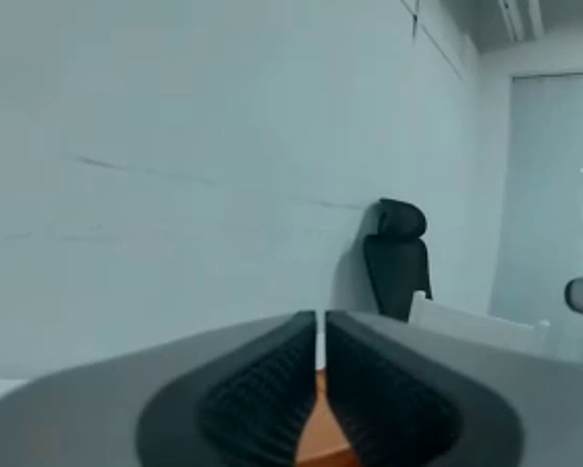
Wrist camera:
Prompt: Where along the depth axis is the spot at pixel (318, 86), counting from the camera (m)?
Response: 0.94

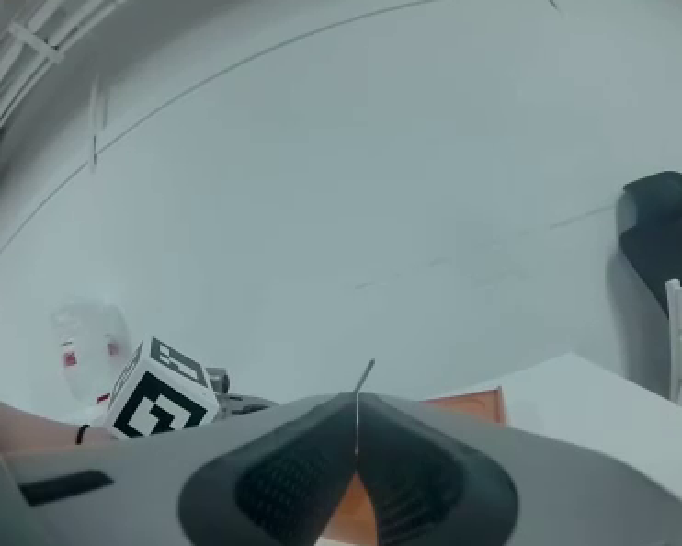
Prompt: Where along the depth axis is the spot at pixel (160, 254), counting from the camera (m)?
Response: 1.09

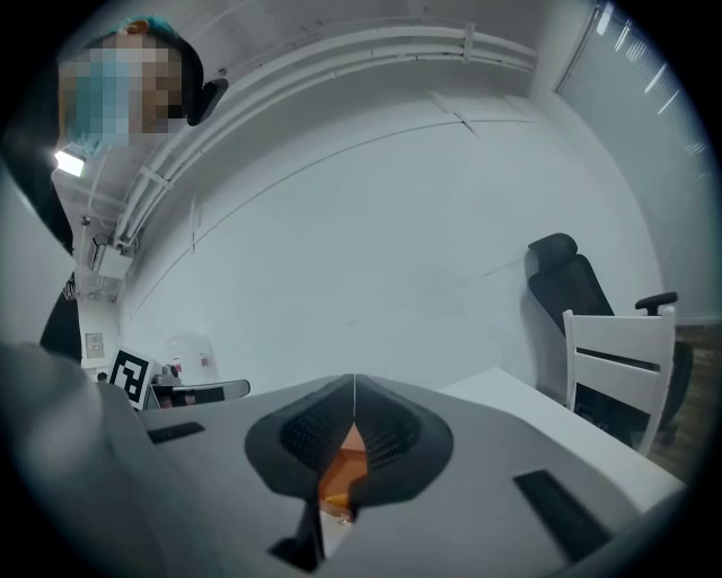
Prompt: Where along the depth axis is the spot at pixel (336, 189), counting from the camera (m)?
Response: 0.93

